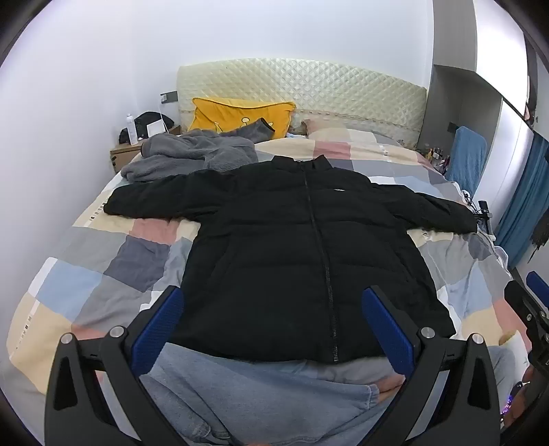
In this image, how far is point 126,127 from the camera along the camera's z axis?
1192mm

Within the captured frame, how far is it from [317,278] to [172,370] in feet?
0.896

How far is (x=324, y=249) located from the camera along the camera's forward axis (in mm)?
412

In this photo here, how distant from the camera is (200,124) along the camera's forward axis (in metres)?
1.116

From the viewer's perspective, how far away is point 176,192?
572mm

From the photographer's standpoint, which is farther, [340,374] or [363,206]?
[363,206]

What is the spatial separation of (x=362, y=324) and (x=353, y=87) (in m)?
1.339

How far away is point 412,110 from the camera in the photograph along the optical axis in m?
1.063

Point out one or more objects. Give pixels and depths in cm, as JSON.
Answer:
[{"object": "black puffer jacket", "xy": [274, 247], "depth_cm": 42.3}, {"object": "quilted headboard", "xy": [302, 90], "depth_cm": 111.0}, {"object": "nightstand", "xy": [125, 150], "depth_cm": 109.2}, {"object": "yellow pillow", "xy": [236, 112], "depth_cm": 111.1}, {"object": "checked quilt", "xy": [102, 267], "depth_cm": 41.4}, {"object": "grey fleece garment", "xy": [191, 154], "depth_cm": 76.5}]

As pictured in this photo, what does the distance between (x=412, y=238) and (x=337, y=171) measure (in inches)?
13.35

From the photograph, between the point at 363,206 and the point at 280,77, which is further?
the point at 280,77

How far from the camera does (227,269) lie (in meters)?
0.381

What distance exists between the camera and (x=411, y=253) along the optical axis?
0.449 metres

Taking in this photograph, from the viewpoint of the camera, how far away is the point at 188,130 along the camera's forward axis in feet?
3.732

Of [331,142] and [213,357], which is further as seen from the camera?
[331,142]

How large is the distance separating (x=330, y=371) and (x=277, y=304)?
0.488ft

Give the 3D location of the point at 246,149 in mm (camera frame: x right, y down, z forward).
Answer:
(-102, -304, 791)

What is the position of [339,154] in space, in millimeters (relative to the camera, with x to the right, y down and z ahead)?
(315, -336, 910)
